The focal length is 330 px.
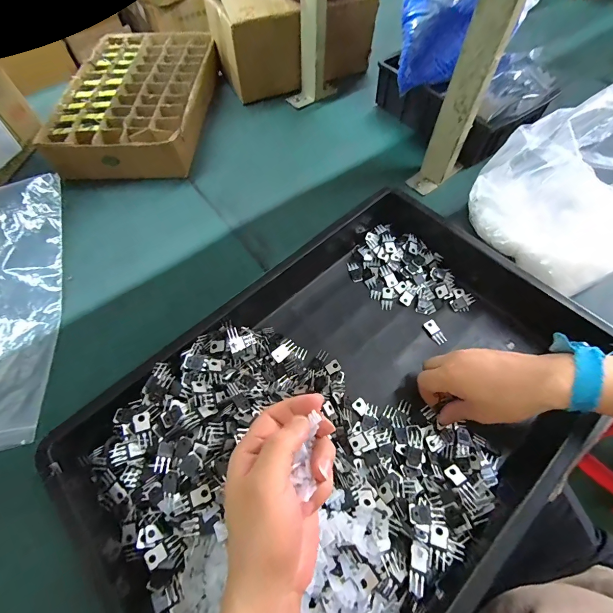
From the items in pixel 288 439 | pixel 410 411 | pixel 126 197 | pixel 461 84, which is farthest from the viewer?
pixel 126 197

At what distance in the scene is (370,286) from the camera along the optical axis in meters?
0.486

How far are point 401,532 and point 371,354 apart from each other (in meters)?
0.202

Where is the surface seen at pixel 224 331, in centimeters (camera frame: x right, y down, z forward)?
(-10.0, 3.0, 39.6)

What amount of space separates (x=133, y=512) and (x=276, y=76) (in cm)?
80.6

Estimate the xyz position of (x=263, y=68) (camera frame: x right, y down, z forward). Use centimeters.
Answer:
(-9.1, -50.1, 68.6)

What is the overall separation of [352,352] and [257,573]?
0.923 feet

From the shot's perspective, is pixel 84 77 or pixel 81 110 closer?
pixel 81 110

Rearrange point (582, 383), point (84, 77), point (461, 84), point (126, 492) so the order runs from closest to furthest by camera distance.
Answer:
point (582, 383) → point (126, 492) → point (461, 84) → point (84, 77)

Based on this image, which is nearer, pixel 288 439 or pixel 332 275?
pixel 288 439

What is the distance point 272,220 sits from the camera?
0.560m

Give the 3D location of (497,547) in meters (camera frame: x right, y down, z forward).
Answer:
(0.165, 0.209, 0.282)

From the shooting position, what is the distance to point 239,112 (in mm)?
739

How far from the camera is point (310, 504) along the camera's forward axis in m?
0.239

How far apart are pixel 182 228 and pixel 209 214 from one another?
0.057 metres

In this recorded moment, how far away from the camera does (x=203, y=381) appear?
1.173ft

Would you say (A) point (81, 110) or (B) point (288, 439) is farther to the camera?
(A) point (81, 110)

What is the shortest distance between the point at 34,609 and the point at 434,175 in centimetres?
116.5

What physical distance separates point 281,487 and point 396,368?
26.2cm

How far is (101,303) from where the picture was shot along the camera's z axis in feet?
1.666

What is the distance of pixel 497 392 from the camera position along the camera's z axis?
0.313 metres

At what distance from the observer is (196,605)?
286mm

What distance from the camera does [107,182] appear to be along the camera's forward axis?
633mm
